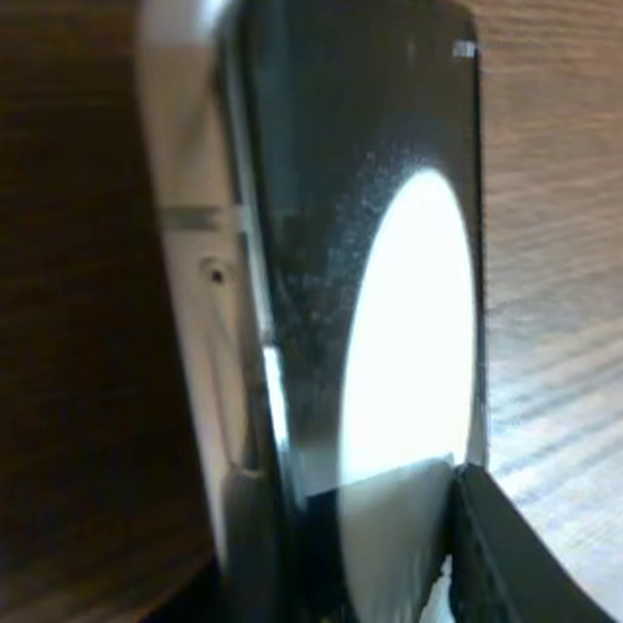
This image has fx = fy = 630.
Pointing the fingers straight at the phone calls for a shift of 0.01 m left and 0.06 m up.
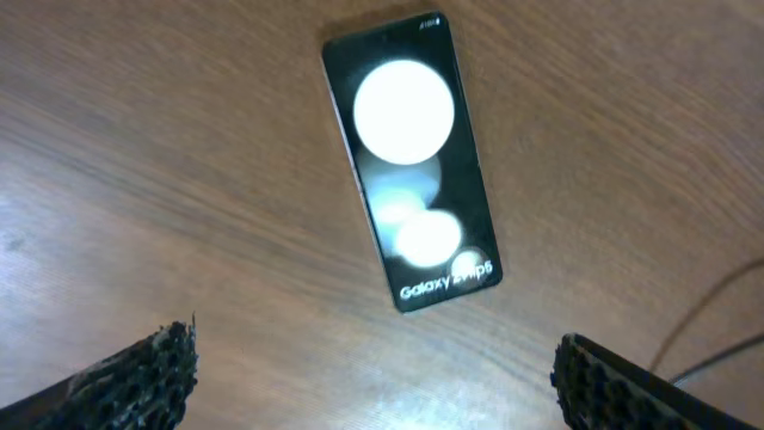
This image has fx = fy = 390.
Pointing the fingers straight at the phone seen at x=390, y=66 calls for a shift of 0.00 m right and 0.05 m up.
